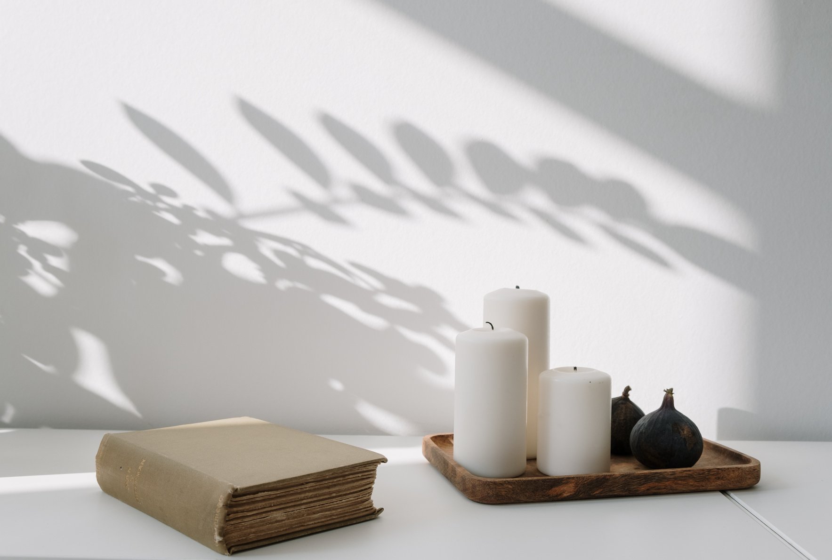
Measured from the camera, the farther of the dark purple fig seen at (666, 437) and the old hardcover book seen at (238, 480) is the dark purple fig.
Of point (114, 331) and the medium white pillar candle seen at (537, 334), the more remote from the camera is point (114, 331).
The real-world distance between the old hardcover book seen at (238, 480) and the wooden tray seen at (599, 484) is approximately 307 mm.
Going straight from point (416, 60) to the medium white pillar candle seen at (537, 334) covers 318 mm.
The real-world distance between point (114, 331) and the dark purple fig seen at (666, 437) is approximately 572 mm.
